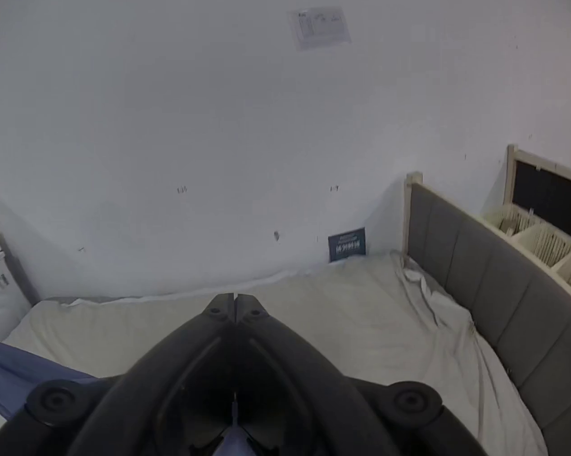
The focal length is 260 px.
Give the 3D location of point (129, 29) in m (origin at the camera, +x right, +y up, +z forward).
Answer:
(-0.573, 0.746, 0.633)

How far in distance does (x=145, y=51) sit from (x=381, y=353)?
130.5 cm

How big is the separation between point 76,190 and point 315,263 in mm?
1158

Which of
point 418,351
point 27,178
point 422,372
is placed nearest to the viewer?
point 422,372

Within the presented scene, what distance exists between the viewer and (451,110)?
3.196 ft

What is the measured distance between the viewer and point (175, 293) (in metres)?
1.152

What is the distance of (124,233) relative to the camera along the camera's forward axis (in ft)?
3.281

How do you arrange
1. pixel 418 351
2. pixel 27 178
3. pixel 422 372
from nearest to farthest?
pixel 422 372, pixel 418 351, pixel 27 178

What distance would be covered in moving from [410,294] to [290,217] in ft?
1.841

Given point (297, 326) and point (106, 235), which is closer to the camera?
point (297, 326)

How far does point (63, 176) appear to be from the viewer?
0.840 meters

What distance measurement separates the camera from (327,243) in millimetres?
1153

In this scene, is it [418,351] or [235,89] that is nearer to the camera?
[418,351]

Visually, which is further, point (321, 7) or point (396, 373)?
point (321, 7)

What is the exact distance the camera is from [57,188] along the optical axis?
85.8cm

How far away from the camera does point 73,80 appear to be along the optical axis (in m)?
0.669

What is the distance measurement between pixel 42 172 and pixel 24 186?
180 mm

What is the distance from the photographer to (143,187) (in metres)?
0.926

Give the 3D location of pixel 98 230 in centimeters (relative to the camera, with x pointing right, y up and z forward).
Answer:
(-85.8, -4.4, 97.7)

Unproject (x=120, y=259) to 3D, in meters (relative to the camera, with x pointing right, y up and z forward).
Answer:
(-0.775, -0.178, 1.053)

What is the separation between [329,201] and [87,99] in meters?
1.113

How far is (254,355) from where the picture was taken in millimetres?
81

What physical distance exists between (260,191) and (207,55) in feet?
1.869
